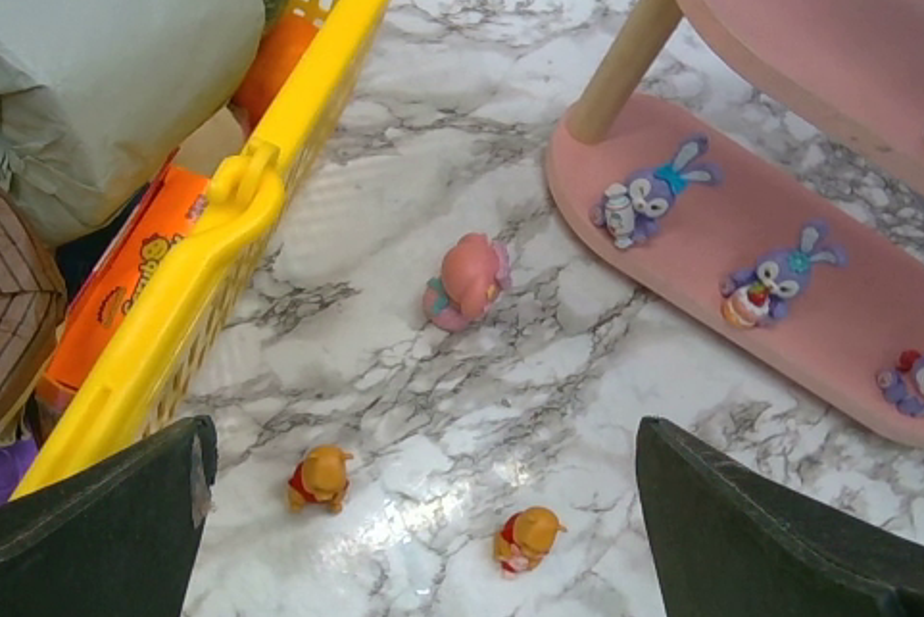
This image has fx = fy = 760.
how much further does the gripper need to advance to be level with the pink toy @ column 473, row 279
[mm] around 237mm
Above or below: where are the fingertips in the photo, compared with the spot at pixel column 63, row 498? above
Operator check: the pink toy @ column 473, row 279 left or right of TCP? right
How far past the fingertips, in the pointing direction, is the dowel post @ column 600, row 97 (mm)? around 389mm
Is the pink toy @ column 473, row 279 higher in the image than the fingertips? yes
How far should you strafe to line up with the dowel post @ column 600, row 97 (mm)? right by 109mm
